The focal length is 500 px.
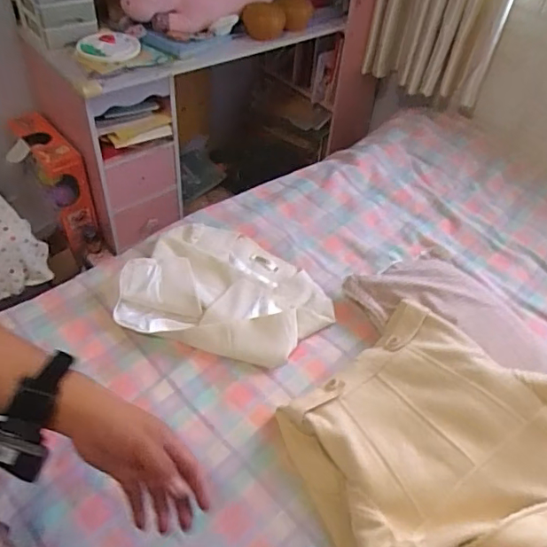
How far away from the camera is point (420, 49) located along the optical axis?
176.2cm

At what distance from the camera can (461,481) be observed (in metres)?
0.82

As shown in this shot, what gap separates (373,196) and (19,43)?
1163mm

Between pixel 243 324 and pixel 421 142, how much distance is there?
96.3 cm

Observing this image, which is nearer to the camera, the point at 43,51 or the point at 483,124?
the point at 43,51

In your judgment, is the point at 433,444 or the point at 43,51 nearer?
the point at 433,444

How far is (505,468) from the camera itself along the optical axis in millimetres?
828

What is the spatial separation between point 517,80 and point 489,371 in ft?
3.61

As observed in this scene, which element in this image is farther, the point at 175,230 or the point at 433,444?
the point at 175,230

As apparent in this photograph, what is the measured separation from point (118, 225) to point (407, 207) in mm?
1003

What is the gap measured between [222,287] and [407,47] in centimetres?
126.8

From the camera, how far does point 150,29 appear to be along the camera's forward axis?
4.848ft

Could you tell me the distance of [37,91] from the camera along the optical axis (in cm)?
153.8

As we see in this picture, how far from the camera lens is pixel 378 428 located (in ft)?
2.90

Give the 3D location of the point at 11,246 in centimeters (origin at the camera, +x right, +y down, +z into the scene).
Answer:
(-70.2, -7.2, 134.7)

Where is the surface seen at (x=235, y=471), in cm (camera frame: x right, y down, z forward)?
(-6.6, 34.2, 87.8)

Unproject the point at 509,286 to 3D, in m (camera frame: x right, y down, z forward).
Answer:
(0.585, 0.033, 1.220)

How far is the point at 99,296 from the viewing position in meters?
1.09

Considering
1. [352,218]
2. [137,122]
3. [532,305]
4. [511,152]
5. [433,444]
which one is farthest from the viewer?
[511,152]

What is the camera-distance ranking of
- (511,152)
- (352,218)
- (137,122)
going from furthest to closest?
(511,152) → (137,122) → (352,218)

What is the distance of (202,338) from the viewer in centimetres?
102.2

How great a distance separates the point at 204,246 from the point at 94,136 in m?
0.60

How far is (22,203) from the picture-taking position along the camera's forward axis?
1.70m
